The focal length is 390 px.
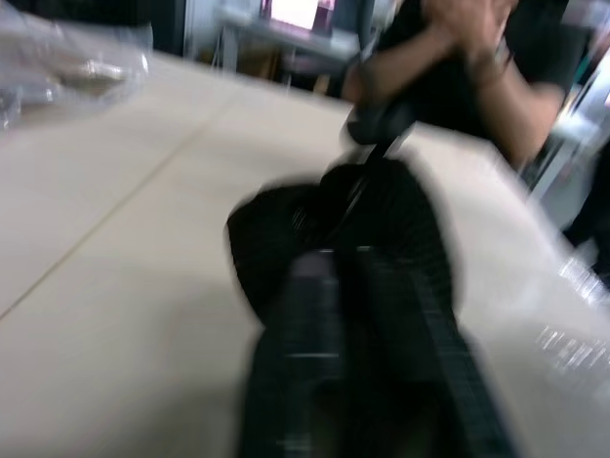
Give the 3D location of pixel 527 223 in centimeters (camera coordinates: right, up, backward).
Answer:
(23.8, 0.6, -40.7)

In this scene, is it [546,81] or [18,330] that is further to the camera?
[546,81]

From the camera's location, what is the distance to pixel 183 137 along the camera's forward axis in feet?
1.244

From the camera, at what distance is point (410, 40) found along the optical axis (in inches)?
32.00

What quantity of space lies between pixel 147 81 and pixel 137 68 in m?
0.043

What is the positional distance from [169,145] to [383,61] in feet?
2.059

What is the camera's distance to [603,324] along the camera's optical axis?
0.283m

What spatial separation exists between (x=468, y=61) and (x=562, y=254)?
1.540 feet

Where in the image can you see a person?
(465, 73)

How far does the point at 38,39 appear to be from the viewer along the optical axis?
44.1 centimetres

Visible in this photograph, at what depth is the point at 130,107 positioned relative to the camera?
40.4 cm

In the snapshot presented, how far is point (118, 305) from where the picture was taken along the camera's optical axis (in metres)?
0.198

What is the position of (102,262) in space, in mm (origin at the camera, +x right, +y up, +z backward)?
(-116, -19, -221)

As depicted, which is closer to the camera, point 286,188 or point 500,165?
point 286,188

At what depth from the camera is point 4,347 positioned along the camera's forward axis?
16.6 cm

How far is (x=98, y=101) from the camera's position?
1.298ft

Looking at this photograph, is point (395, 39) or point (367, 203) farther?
point (395, 39)
